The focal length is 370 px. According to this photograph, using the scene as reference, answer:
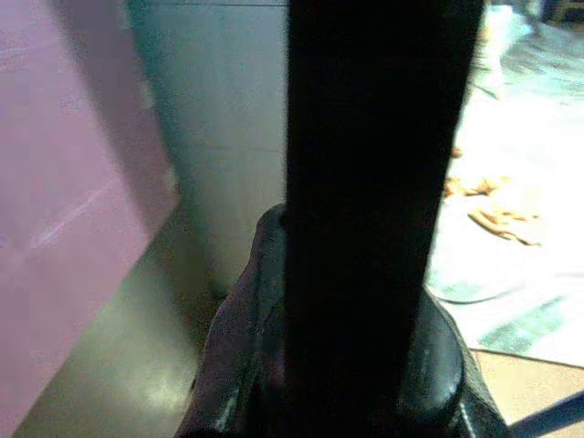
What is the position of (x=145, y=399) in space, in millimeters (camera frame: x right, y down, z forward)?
(-253, 308, 631)

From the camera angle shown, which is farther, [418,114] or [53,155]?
[53,155]

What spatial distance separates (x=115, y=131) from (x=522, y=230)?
120.0cm

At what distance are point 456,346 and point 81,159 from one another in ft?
1.371

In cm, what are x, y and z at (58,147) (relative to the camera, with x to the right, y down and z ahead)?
(-22.5, -6.6, 35.5)

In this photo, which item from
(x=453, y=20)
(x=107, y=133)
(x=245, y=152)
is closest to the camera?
(x=453, y=20)

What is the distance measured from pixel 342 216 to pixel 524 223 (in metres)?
1.361

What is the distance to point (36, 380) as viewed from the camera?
1.186ft

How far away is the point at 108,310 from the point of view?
1.605 ft

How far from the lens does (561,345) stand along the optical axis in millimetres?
904

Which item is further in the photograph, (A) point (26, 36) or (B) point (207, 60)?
(B) point (207, 60)

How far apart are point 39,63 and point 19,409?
31.4cm

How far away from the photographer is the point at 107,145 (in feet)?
1.402

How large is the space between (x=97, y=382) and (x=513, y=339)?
2.968ft

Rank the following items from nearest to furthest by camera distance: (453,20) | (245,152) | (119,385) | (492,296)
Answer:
1. (453,20)
2. (119,385)
3. (245,152)
4. (492,296)

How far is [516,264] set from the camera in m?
1.098

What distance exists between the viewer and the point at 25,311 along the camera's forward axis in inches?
13.25

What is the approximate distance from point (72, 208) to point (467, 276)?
1.006 metres

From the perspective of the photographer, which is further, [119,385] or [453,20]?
[119,385]

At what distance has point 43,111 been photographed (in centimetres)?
33.4

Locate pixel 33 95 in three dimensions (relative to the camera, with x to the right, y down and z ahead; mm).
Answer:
(-225, -104, 322)

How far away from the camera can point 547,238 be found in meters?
1.171

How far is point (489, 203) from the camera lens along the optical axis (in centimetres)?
126.8
